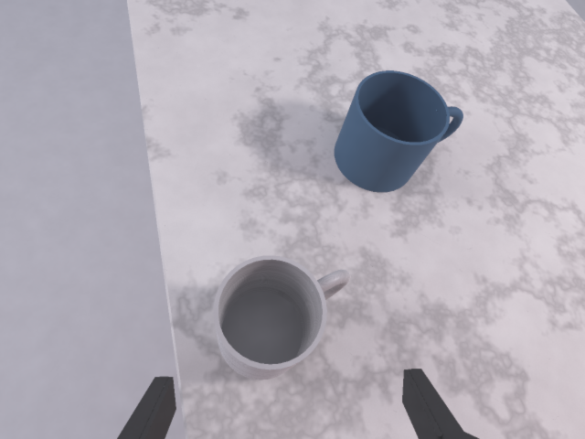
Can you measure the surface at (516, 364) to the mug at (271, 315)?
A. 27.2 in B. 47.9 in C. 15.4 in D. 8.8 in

D. 8.8 in

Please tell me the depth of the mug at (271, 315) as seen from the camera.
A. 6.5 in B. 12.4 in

B. 12.4 in

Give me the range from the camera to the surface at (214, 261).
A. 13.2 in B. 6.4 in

A. 13.2 in

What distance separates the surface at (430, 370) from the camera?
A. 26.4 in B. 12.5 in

B. 12.5 in

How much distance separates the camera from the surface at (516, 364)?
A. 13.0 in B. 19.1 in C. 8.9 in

A. 13.0 in

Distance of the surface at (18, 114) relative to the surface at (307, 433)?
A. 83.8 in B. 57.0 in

B. 57.0 in

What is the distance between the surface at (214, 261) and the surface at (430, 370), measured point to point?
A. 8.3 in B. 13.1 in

A. 8.3 in

